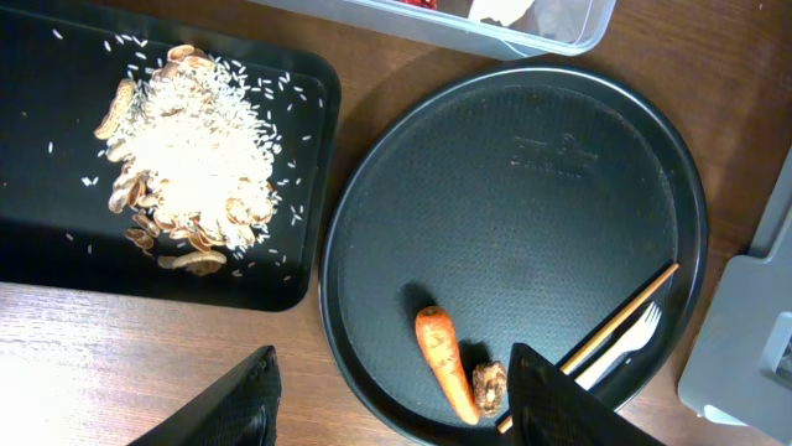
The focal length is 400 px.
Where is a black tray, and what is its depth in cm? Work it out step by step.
Location: (521, 208)
Endpoints: (323, 317), (701, 189)
Span in pixels = sqrt((701 - 323)^2 + (317 - 189)^2) = 399 px
Physical span ≈ 35.5 cm
Depth = focal length * physical span / span in pixels = 400 * 35.5 / 399 = 35.6 cm
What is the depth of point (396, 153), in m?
0.326
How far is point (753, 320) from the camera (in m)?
0.375
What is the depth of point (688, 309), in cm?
39.0
